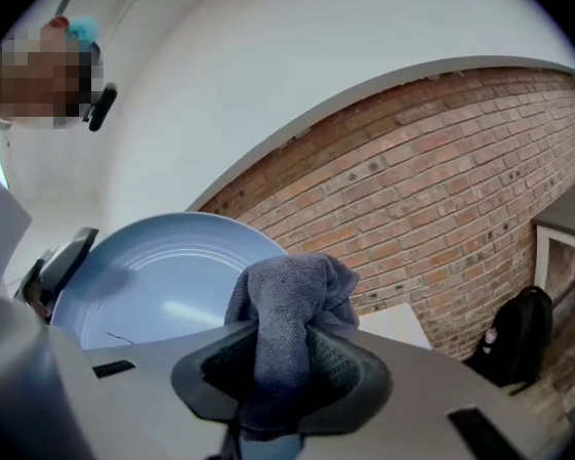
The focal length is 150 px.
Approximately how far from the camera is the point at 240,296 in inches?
3.82

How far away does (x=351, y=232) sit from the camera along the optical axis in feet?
1.891

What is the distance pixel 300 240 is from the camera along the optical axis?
2.151 feet

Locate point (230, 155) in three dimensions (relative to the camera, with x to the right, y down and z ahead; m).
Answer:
(-0.215, -0.287, 0.541)

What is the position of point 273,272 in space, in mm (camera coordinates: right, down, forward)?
(-9, 26, 94)

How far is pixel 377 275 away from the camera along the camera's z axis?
55.8cm

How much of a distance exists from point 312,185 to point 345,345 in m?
0.595

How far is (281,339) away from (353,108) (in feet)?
2.388

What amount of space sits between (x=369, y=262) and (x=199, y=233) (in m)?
0.601

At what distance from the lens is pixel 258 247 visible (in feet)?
0.482

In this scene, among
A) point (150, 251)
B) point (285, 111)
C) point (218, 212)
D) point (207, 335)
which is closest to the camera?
point (207, 335)

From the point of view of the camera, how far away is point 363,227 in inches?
21.96

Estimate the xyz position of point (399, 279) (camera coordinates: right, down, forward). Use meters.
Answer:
(0.450, 0.191, 0.529)

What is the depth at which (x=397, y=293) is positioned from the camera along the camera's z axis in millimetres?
536

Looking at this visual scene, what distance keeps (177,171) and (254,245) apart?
806 millimetres

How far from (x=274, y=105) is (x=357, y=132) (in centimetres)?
31.5

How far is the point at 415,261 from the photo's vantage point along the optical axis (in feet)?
1.637

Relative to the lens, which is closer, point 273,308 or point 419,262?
point 273,308

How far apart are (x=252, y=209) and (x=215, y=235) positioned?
588 millimetres

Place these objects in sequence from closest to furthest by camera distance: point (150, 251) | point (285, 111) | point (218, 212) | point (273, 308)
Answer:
point (273, 308) < point (150, 251) < point (285, 111) < point (218, 212)

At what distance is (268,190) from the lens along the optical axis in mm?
677

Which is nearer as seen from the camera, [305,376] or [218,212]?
[305,376]

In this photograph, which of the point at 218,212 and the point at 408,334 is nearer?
the point at 408,334
